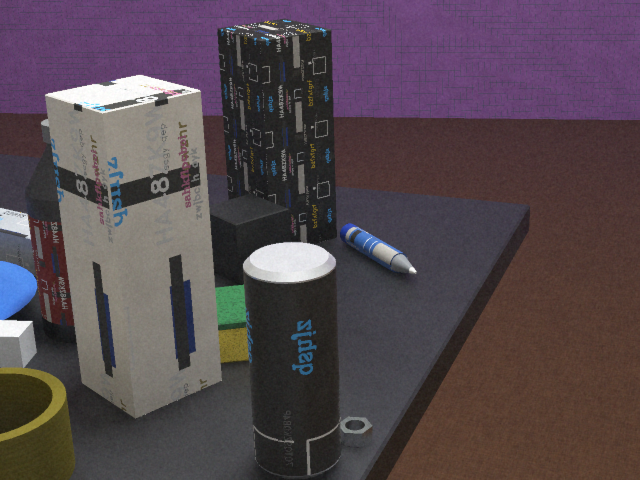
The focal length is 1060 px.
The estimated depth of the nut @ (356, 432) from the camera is 25.9 inches.
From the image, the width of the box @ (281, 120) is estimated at 4.0 inches.
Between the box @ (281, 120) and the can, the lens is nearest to the can.
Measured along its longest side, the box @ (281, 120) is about 6.5 inches.
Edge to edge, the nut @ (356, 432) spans 0.8 inches.
